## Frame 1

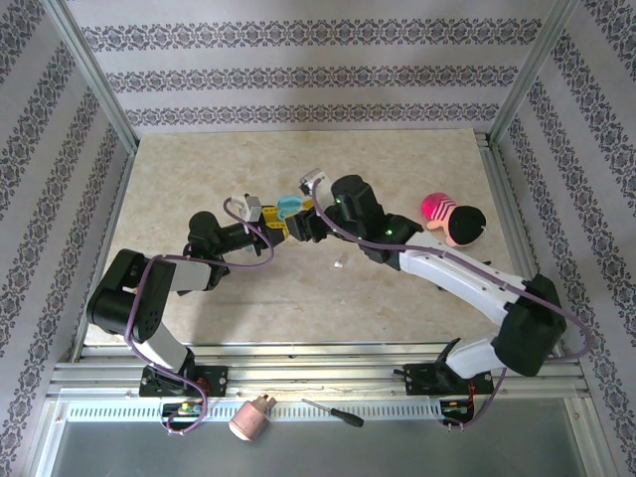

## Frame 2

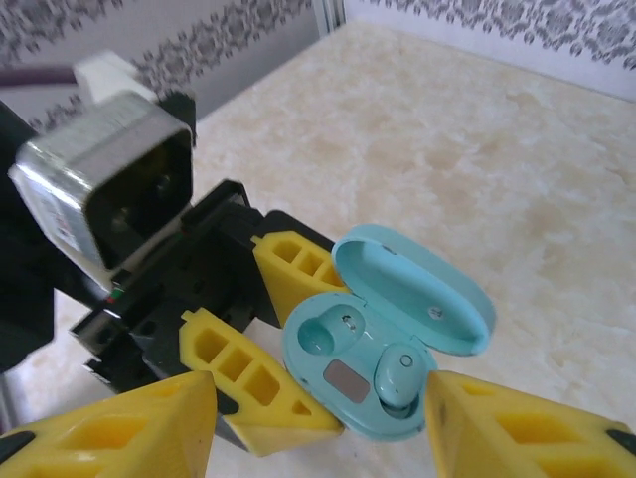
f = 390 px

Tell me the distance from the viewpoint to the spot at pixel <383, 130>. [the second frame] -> Around 20.2 inches.
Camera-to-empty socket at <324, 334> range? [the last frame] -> It's roughly 5.6 inches from the lens.
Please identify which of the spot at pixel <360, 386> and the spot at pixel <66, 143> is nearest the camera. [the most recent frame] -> The closer one is the spot at pixel <66, 143>.
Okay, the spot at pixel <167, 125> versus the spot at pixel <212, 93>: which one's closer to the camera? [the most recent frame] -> The closer one is the spot at pixel <167, 125>.
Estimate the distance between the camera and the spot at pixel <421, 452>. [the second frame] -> 11.6 inches or so.
